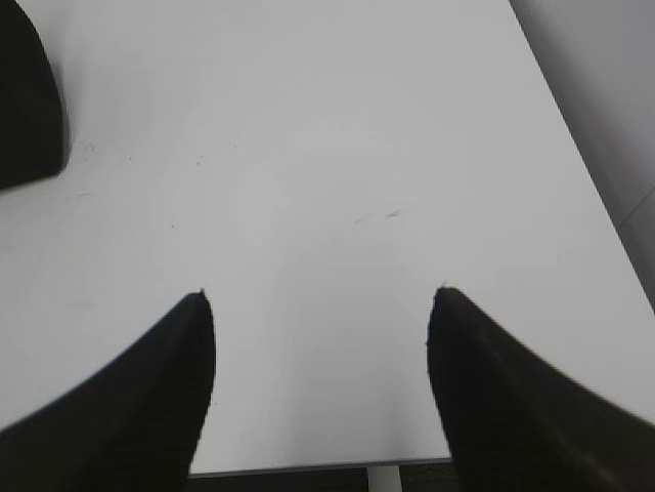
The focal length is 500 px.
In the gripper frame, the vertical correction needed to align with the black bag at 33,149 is 3.3 centimetres down.
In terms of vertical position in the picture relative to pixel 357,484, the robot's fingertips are further up.
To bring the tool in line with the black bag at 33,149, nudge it left.
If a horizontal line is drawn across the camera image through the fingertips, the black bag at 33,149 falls above it.
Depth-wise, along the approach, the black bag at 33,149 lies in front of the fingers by 28.4 centimetres.
